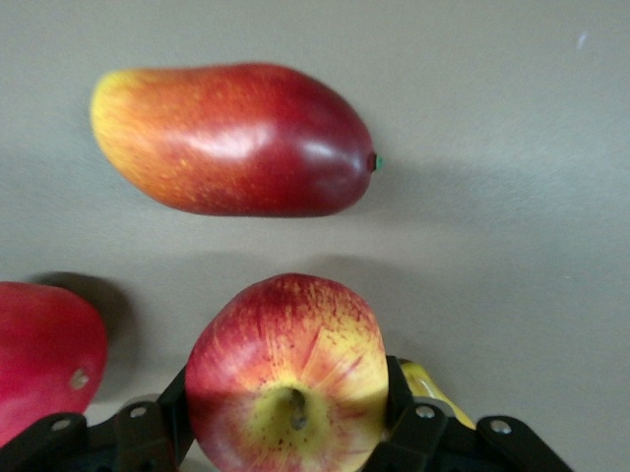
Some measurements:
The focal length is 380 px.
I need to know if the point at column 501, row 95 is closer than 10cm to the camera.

no

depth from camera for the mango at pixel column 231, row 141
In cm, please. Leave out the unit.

14.0

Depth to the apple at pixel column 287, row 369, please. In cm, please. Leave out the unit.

11.3

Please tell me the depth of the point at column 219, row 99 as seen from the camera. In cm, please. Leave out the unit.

14.1

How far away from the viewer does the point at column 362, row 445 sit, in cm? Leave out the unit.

11.9

